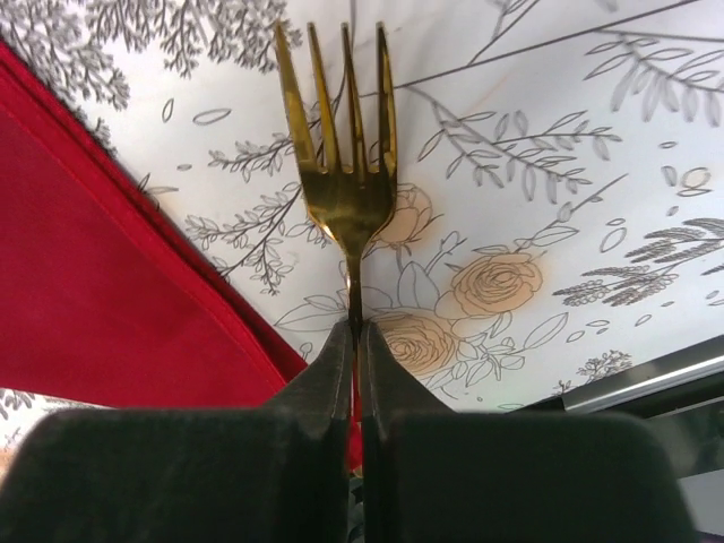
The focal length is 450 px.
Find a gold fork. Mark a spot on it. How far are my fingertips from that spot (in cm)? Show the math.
Where the fingertips would meet: at (358, 333), depth ≈ 14.9 cm
Gold fork: at (351, 198), depth ≈ 11.1 cm
Ahead = object depth − fingertip depth = 11.1 − 14.9 = -3.8 cm
Right of the fingertips ≈ -0.1 cm
Down from the fingertips ≈ -3.9 cm
Straight-line distance = √(ahead² + right² + down²) = √((-3.8)² + (-0.1)² + (-3.9)²) = 5.4 cm
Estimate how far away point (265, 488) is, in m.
0.032
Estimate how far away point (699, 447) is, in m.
0.197
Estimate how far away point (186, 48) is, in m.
0.090
